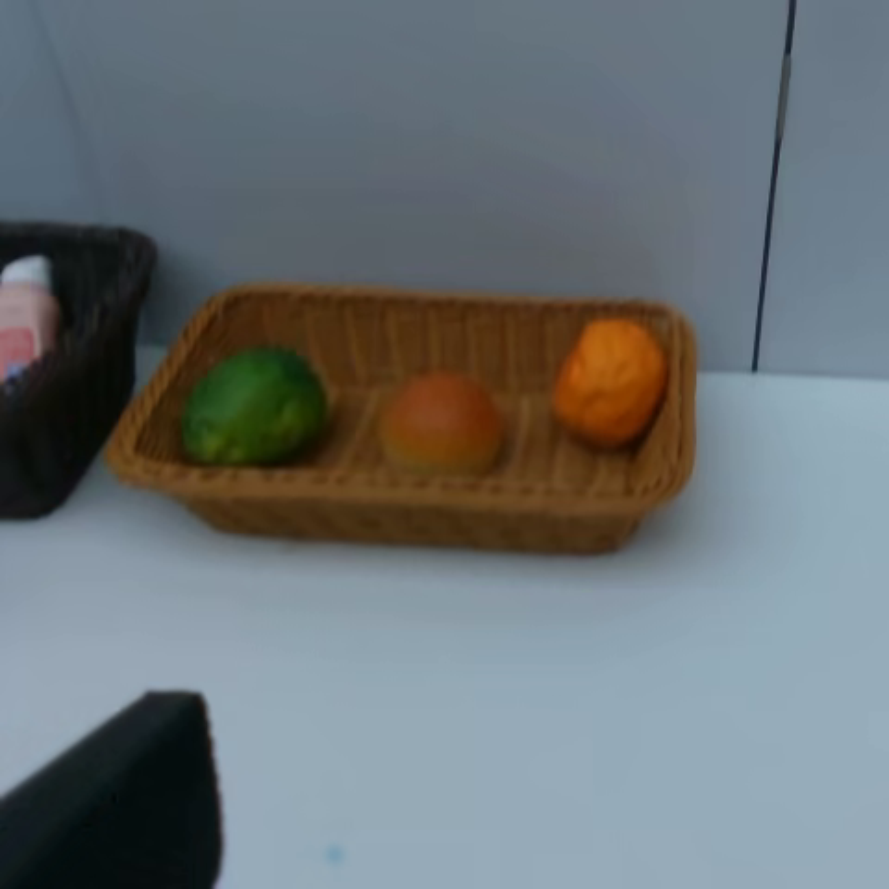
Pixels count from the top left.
- Suppose a half-photo thumbnail must include the dark basket at pixel (x=63, y=406). Which half, left or right, should it show?
- Left.
- Which half of the photo could be discarded by mistake without losing the dark basket at pixel (x=63, y=406), right or left?
- Right.
